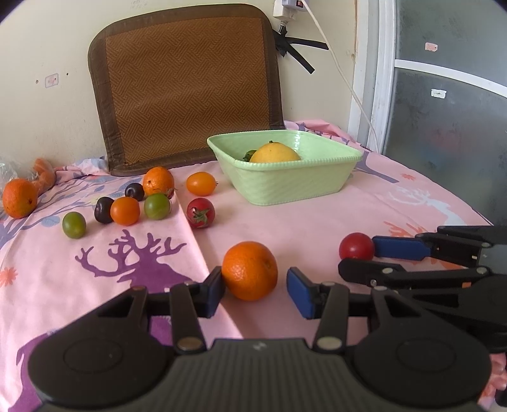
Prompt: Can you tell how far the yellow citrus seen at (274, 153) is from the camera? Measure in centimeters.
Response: ~24.4 cm.

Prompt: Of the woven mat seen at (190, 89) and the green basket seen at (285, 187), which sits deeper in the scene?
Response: The woven mat.

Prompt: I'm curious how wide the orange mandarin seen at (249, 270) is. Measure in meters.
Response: ~0.034 m.

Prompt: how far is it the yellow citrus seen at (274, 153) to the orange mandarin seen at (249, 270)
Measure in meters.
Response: ~0.151 m.

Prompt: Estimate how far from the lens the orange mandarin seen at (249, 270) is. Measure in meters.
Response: ~0.131 m.

